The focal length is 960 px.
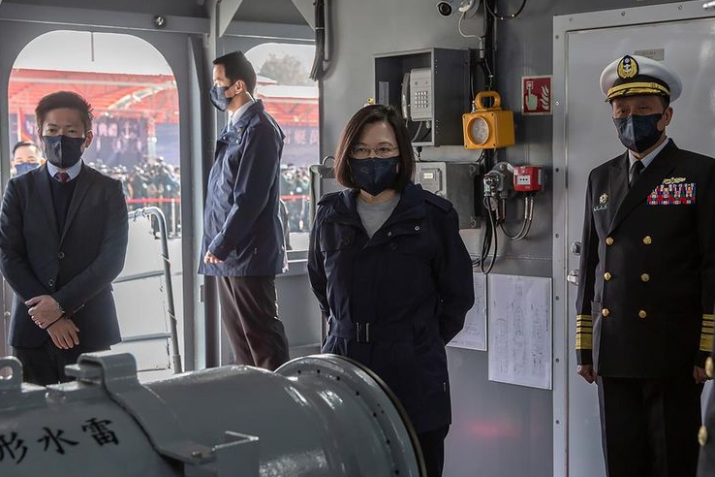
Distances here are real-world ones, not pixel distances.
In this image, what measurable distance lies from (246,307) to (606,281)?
85.2 inches

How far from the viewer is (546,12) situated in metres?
4.09

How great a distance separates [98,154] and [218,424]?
478cm

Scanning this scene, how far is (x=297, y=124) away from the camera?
6.52 metres

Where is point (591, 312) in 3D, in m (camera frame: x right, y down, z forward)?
(0.85, 0.27, 3.46)

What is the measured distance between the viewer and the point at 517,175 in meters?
4.11

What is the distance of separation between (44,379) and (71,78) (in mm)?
2449

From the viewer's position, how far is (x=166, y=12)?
5.71m

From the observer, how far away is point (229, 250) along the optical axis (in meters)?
4.79

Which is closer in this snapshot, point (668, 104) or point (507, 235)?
point (668, 104)

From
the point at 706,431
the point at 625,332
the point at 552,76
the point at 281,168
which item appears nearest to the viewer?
the point at 706,431

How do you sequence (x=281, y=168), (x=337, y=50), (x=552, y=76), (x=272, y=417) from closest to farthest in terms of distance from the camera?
1. (x=272, y=417)
2. (x=552, y=76)
3. (x=337, y=50)
4. (x=281, y=168)

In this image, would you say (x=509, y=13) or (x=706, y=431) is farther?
(x=509, y=13)

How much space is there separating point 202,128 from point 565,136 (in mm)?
2613

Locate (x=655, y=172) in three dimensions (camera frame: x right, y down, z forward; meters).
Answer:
(1.01, -0.22, 3.23)

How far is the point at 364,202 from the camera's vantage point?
10.1ft

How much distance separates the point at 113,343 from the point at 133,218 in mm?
2177

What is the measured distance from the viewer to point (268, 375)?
51.9 inches

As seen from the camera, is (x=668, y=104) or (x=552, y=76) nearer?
(x=668, y=104)

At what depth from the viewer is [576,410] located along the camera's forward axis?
4.08 metres

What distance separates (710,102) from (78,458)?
3.17 m

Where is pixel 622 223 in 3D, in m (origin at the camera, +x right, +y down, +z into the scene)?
(0.91, -0.05, 3.28)

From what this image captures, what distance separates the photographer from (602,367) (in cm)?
329
